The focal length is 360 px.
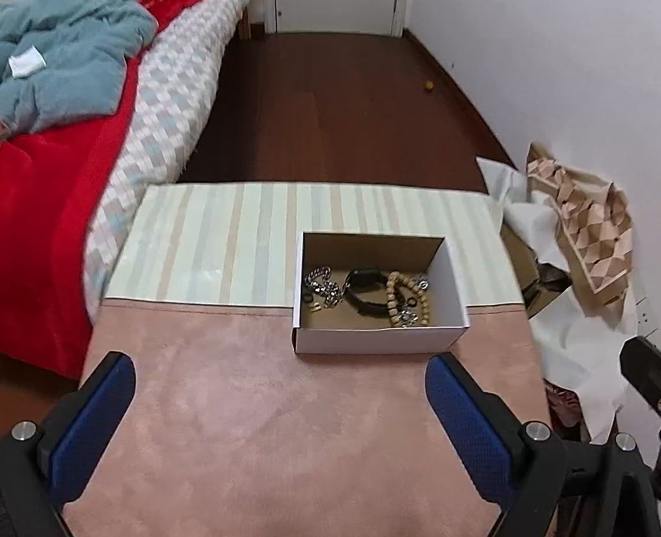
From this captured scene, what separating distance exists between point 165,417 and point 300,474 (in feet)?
0.515

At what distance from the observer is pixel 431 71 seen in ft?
6.046

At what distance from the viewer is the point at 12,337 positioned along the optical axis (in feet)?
1.470

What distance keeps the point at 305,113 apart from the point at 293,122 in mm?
91

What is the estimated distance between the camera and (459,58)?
59.69 inches

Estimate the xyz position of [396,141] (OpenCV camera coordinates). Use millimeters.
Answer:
(278, -506, 1388)

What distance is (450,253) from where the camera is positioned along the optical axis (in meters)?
0.410

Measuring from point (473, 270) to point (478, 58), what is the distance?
136.8 cm

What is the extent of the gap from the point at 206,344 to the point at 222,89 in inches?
60.05

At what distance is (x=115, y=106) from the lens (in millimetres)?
561

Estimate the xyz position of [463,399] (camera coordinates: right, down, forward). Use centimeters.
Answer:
(3.8, 3.7, 9.3)

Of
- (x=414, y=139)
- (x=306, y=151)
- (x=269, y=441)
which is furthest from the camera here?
(x=414, y=139)

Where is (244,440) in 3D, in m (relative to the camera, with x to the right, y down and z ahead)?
(-0.084, 0.181, 0.341)

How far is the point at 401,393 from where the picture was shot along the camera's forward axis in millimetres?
387

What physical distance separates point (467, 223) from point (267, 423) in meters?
0.412

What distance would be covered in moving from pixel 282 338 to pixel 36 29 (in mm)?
1085

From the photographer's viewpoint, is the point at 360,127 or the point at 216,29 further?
the point at 360,127

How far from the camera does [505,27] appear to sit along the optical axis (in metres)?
1.082

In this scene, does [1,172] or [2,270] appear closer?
[2,270]

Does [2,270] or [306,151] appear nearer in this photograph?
[2,270]

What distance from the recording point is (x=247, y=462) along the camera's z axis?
32.8 centimetres

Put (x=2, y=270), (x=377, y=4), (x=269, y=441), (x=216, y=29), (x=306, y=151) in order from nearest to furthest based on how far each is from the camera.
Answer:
(x=269, y=441) < (x=2, y=270) < (x=216, y=29) < (x=306, y=151) < (x=377, y=4)

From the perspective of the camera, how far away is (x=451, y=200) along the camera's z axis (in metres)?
0.566
